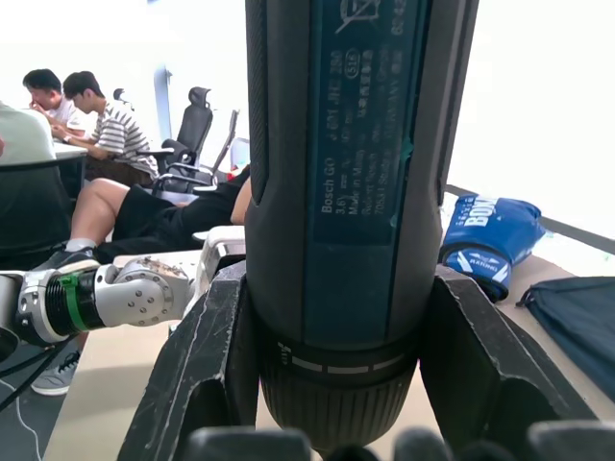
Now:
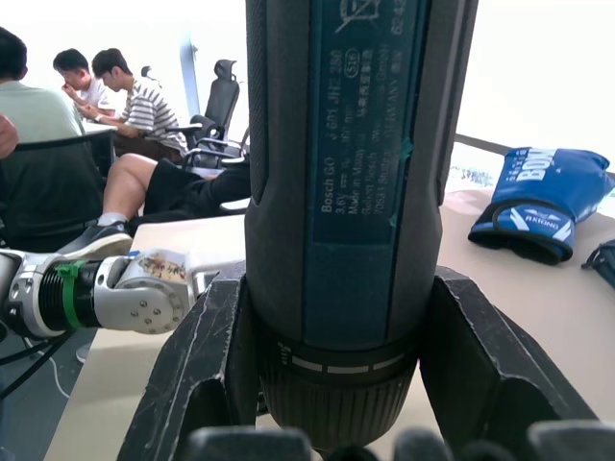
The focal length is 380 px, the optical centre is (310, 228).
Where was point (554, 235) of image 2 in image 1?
[494, 277]
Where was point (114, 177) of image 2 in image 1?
[84, 201]
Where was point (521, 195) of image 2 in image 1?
[467, 239]
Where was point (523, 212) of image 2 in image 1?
[468, 256]
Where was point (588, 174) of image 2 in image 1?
[523, 222]
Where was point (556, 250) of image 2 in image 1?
[495, 290]
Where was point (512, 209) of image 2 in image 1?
[459, 253]
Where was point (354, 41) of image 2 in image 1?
on the gripper
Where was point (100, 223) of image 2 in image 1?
[68, 248]
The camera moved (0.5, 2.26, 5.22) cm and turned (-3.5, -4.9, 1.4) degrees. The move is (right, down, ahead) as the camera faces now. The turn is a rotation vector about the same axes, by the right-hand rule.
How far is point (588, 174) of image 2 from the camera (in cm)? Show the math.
Match in image 1: (523, 222)
Lens distortion: small
With the camera's turn undone = (523, 222) rotated by (3.5, 4.9, -1.4) degrees = (568, 192)
Shift in x = 568 - 588 = -20 px
Pixels from centre = 568 - 310 = 258 px
Depth = (focal length * move right - pixels from centre * move ahead) / shift = (380 * 0.5 - 258 * 5.22) / (-20) = (190 - 1346.76) / (-20) = -1156.76 / (-20) = 57.8 cm
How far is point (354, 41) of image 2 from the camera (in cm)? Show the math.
Match in image 1: it moves with the camera, so can't triangulate
Estimated depth: about 5.4 cm
